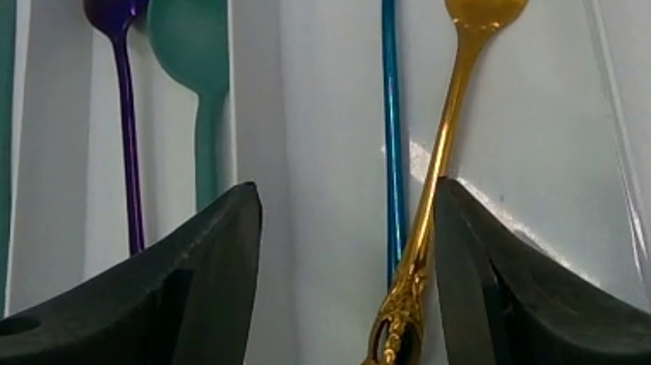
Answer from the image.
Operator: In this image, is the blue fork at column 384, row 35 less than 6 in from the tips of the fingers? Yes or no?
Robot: Yes.
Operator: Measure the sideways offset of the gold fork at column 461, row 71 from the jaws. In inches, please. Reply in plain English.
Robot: I need to move sideways to line up with the gold fork at column 461, row 71, and the move is 1.3 in right.
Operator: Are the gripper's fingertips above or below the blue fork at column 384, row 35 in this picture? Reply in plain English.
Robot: In the picture, the gripper's fingertips are below the blue fork at column 384, row 35.
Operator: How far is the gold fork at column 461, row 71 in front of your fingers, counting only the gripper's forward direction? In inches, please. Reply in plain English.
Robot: The gripper's remaining advance to be level with the gold fork at column 461, row 71 is 2.2 in.
